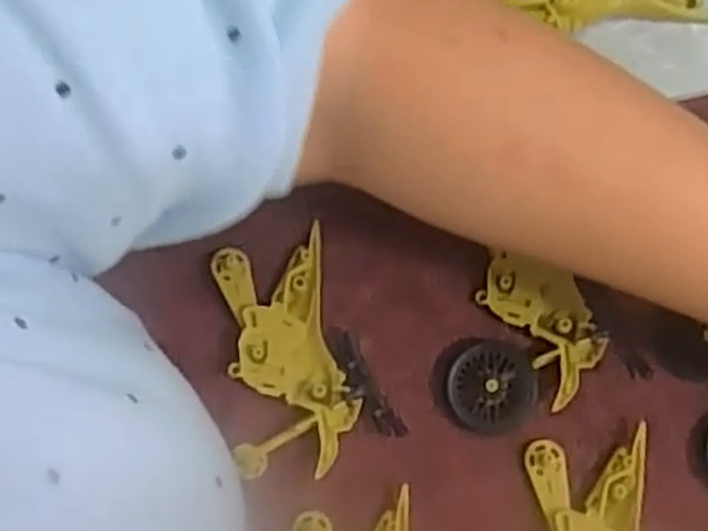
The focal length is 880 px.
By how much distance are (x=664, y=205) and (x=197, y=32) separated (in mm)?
151

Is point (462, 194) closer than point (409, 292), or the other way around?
point (462, 194)

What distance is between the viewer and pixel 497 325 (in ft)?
1.266

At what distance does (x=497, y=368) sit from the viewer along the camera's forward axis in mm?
378

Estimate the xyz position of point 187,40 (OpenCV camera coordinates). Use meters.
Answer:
(-0.046, -0.062, 0.243)

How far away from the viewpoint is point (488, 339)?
0.384 meters

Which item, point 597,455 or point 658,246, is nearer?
point 658,246

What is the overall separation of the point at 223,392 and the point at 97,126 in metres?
0.166

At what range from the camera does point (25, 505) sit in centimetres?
24.1

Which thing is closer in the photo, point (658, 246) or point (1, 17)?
point (1, 17)

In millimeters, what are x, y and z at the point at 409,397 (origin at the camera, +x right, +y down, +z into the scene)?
(24, 57, 379)

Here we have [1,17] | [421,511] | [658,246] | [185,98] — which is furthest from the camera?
[421,511]

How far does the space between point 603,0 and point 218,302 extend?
0.230m

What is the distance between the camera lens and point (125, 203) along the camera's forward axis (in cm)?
27.4

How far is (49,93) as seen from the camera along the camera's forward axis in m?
0.227

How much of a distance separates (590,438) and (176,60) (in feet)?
0.788

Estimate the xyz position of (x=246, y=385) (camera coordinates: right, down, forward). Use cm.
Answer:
(-4.6, 5.1, 37.3)

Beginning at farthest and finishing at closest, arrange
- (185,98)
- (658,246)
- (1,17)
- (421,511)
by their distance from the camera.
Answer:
(421,511), (658,246), (185,98), (1,17)

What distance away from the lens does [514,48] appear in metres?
0.276

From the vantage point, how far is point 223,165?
26.8cm

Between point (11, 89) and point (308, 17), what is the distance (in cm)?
8.9

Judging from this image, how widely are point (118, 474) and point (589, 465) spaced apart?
0.201 m

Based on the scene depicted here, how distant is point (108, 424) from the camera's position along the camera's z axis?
0.275 m
